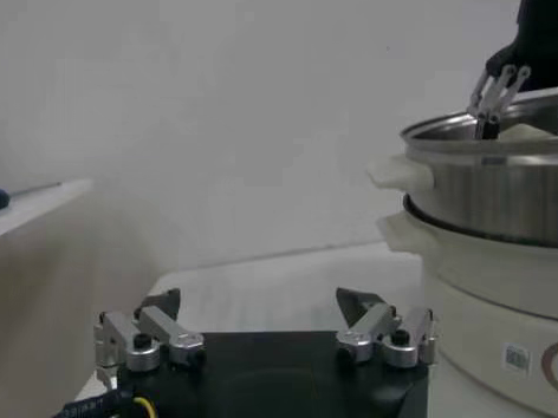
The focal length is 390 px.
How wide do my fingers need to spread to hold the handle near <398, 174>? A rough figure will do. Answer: Width-wise, the handle near <398, 174> comes in at 6 cm.
